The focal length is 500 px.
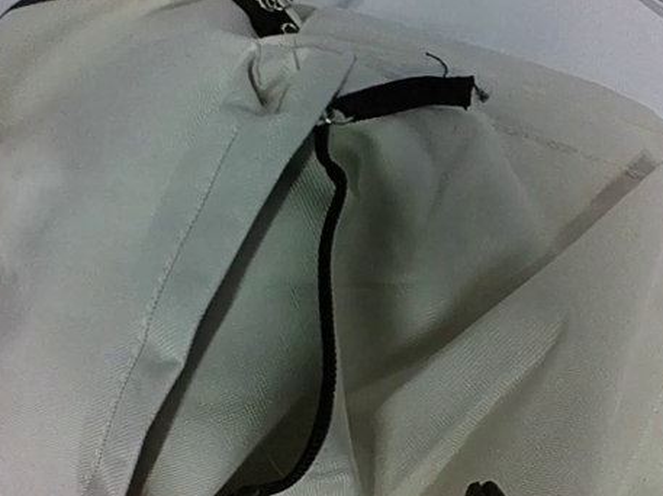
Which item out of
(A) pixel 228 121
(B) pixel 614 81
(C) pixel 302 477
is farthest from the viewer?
(B) pixel 614 81

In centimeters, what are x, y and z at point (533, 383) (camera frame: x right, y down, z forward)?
(5.9, 4.0, 13.4)

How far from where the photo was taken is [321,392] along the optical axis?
0.138 m

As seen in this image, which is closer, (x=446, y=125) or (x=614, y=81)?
(x=446, y=125)

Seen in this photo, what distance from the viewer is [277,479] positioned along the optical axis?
0.436 feet

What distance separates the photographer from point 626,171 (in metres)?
0.165

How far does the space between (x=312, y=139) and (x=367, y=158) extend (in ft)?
0.060

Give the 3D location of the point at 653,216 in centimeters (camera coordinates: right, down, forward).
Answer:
(11.5, -1.2, 15.4)

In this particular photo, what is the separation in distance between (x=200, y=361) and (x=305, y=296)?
3.7cm

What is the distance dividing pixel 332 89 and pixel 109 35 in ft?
0.433

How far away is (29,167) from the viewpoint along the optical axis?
0.597ft

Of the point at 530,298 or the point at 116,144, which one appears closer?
the point at 530,298

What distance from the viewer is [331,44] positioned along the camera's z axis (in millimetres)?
165

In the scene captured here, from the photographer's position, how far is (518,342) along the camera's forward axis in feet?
0.447

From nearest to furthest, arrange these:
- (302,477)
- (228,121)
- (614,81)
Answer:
(302,477) → (228,121) → (614,81)

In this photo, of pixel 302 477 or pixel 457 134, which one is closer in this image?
pixel 302 477

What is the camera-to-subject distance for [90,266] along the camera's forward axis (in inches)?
6.15

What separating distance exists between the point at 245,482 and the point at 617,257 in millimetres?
138

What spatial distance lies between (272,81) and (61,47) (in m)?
0.127

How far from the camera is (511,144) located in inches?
6.47

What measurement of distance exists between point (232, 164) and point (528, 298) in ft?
0.310

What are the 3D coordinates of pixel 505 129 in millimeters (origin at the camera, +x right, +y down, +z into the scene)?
(62, -43, 168)

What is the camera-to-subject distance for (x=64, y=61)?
0.200 m
